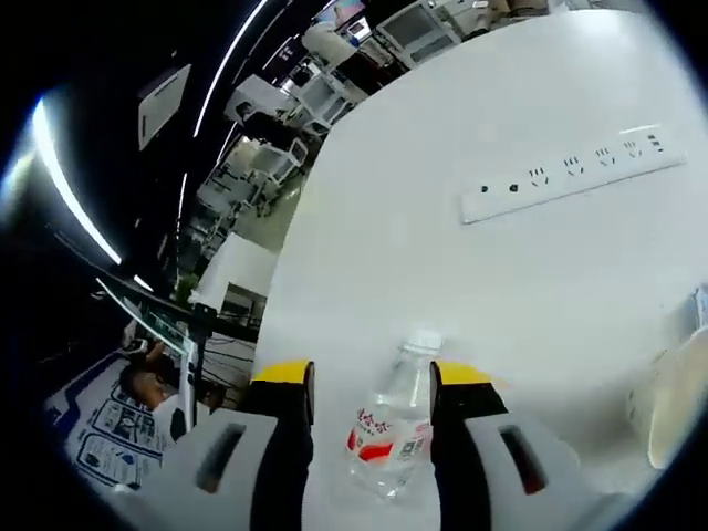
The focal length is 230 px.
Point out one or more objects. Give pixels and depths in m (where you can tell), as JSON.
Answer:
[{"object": "white power strip", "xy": [570, 174]}, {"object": "bottle", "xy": [389, 425], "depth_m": 0.132}]

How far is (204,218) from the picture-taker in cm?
428.7

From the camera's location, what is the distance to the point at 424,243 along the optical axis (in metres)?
0.253

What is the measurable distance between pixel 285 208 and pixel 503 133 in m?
3.501

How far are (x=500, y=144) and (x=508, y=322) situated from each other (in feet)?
0.670

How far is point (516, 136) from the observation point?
20.7 cm

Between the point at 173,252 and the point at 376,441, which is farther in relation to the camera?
the point at 173,252

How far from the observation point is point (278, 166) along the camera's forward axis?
261.2cm

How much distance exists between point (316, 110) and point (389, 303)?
102.56 inches

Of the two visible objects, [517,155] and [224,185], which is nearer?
[517,155]

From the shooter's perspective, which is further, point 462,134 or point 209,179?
point 209,179

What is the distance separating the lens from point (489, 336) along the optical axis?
0.161 meters

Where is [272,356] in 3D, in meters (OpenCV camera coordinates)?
(-0.179, 0.190, 0.391)

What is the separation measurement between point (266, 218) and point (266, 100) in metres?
2.723

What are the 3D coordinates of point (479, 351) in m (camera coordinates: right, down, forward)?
(0.092, 0.076, 0.162)

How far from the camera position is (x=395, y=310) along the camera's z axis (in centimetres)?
24.3

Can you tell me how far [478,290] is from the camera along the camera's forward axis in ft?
0.611

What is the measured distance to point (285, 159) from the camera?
251.8 cm
